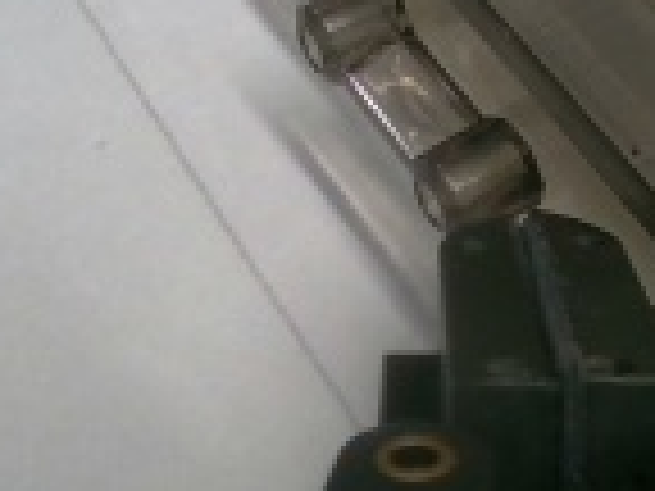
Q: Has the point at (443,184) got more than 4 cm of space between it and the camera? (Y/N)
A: Y
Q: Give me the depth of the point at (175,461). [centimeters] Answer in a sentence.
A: In camera coordinates, the point at (175,461) has a depth of 11.3 cm.
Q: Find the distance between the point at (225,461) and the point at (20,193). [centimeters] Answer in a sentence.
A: distance from the point at (225,461) to the point at (20,193) is roughly 4.6 cm
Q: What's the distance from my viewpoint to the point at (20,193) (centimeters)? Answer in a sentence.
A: The camera sees the point at (20,193) at a depth of 13.2 cm.
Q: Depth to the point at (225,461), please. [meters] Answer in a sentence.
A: Looking through the camera, the point at (225,461) is about 0.112 m away.
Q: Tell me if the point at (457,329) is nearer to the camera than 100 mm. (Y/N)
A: Y
